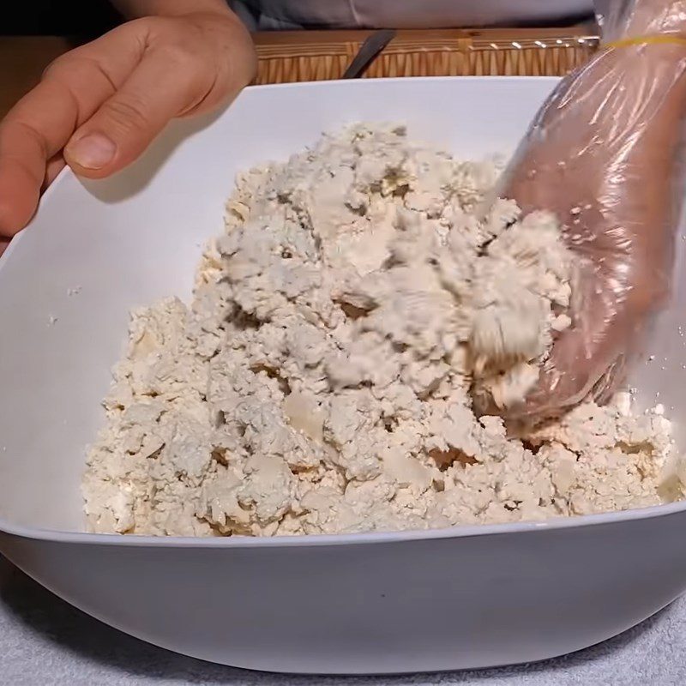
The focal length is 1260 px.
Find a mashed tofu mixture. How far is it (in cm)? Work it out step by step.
Location: (362, 366)
Opposite edges: (105, 405), (658, 413)
Size in pixels = sqrt((658 - 105)**2 + (413 - 405)**2) = 553 px
True size ~ 21.0 cm
Distance = focal length * true size / size in pixels = 1260 * 21.0 / 553 = 47.8 cm
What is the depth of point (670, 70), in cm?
52.1
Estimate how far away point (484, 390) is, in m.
0.483
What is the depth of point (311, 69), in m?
0.626
